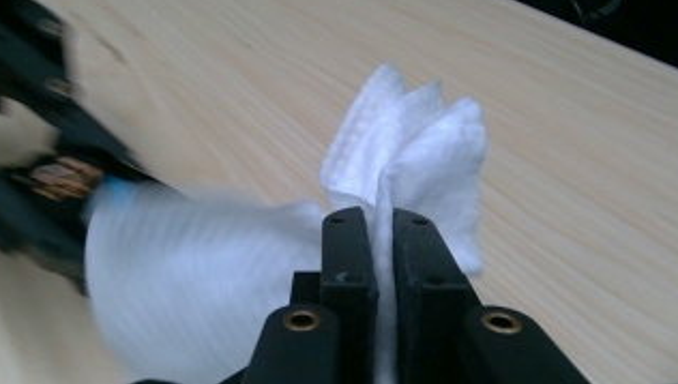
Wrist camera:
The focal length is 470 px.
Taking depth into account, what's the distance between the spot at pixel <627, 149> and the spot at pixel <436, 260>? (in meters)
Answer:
0.259 m
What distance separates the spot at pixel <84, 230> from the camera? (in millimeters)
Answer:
143 mm
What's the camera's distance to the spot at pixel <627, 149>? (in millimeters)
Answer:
284 mm
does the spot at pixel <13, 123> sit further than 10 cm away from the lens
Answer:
Yes
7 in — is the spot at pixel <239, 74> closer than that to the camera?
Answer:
No
